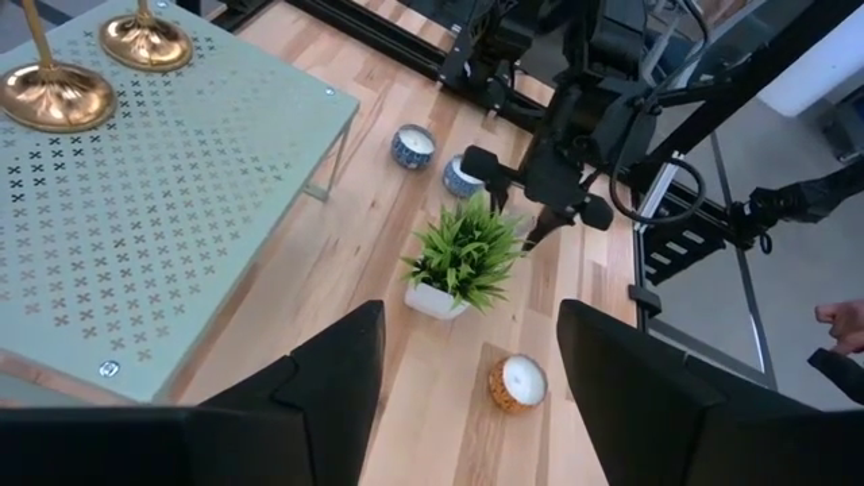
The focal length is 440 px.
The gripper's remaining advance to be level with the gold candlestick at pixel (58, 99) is 22 cm.
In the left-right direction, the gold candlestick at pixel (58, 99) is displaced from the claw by 27 cm to the left.
